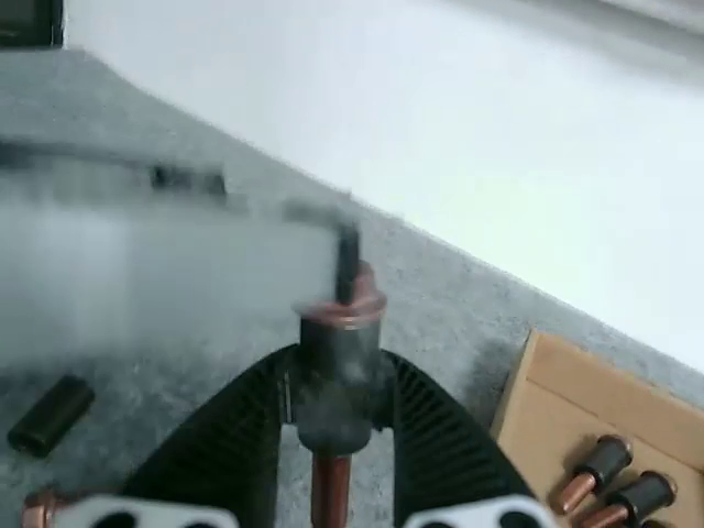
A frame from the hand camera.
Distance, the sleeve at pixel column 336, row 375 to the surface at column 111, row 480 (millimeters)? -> 157
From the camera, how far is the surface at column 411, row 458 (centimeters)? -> 9.0
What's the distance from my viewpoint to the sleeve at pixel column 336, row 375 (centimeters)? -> 11.3
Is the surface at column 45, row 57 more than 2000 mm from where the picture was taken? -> No.
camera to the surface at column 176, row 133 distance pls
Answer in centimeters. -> 54.0
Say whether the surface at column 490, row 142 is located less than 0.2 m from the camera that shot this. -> No.
